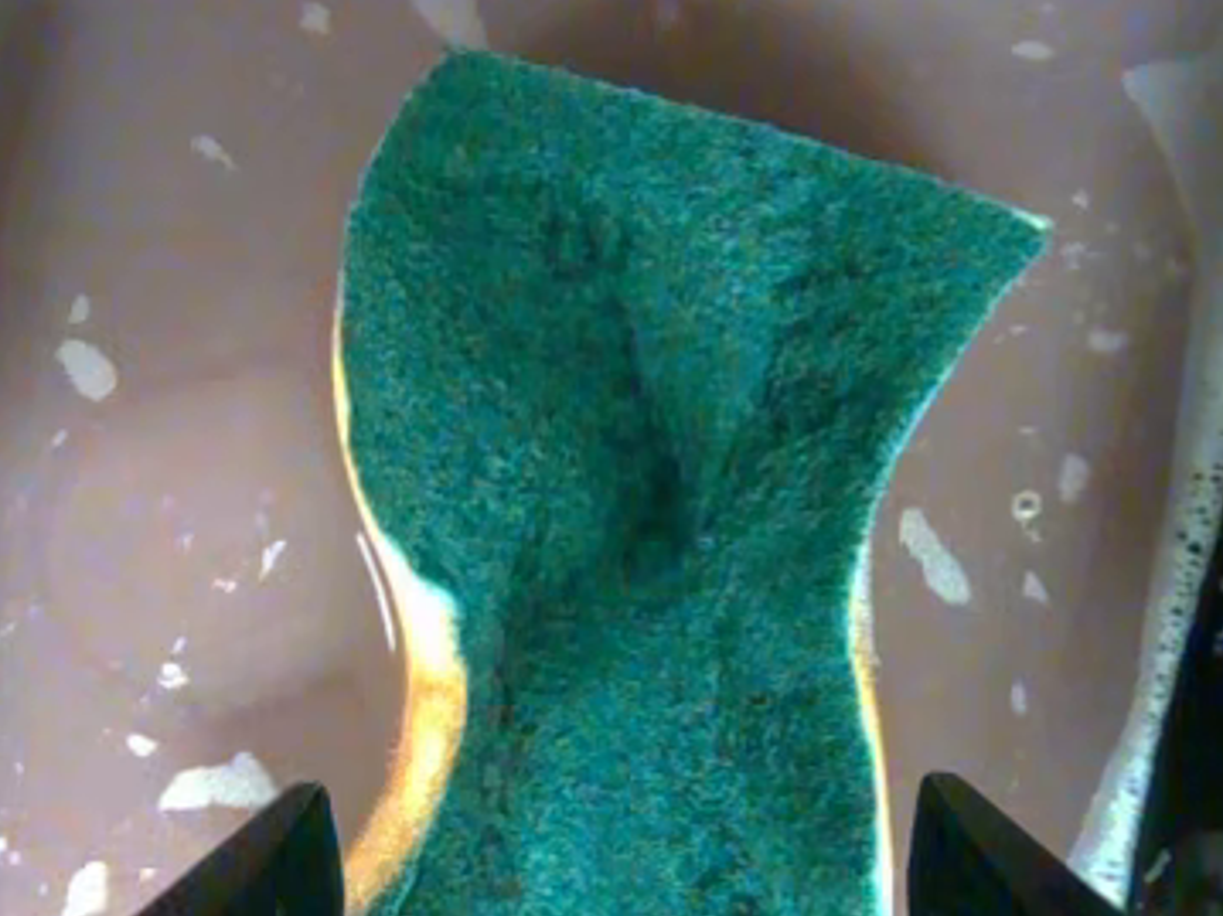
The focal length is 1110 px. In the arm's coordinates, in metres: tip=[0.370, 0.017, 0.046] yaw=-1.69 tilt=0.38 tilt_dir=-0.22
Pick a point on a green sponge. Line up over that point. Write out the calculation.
Green sponge: at (672, 297)
Going straight down, the gripper lands at: (616, 756)
Offset right in the picture ~ 0.005 m
Offset up in the picture ~ 0.048 m
Picture right, in the arm's axes = (cos(yaw), sin(yaw)) = (cos(-1.69), sin(-1.69)) = (-0.119, -0.993)
Picture up, in the arm's axes = (-sin(yaw), cos(yaw)) = (0.993, -0.119)
Move = offset right * picture right + offset up * picture up = 0.005 * (-0.119, -0.993) + 0.048 * (0.993, -0.119) = (0.047, -0.011) m
New position = tip + move = (0.370, 0.017) + (0.047, -0.011) = (0.417, 0.006) m
Length of the move = sqrt(0.047**2 + (-0.011)**2) = 0.048 m
Lined up before the move (within 0.02 m)? 0.048 >= 0.02, so no
